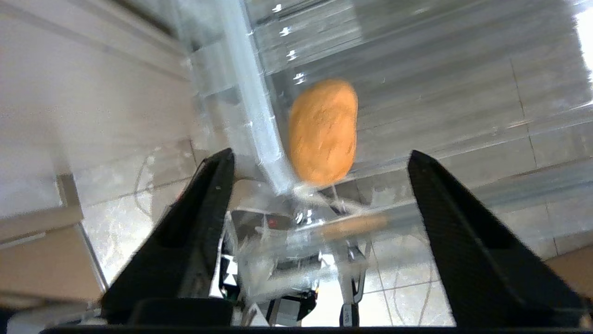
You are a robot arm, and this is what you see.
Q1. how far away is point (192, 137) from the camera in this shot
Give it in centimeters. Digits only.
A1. 121.4

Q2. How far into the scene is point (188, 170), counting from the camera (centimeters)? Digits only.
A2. 125.5

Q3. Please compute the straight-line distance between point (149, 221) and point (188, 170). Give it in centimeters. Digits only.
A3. 33.7

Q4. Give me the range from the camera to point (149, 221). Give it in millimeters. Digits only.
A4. 1358

